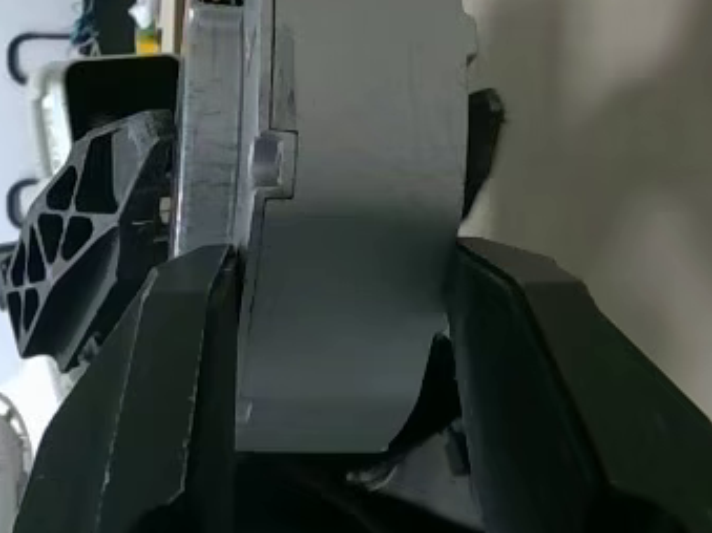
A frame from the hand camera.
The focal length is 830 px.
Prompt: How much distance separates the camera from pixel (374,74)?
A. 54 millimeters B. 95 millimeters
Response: B

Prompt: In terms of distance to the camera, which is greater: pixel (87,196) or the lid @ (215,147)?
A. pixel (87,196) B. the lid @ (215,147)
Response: A

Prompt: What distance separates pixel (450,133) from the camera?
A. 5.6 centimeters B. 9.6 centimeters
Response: B

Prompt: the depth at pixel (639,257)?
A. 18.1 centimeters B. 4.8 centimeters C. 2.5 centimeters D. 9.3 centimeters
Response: A

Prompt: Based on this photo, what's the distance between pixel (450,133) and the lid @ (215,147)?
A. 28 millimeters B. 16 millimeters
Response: A

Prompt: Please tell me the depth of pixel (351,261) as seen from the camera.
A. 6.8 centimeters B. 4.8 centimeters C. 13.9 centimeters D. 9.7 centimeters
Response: D

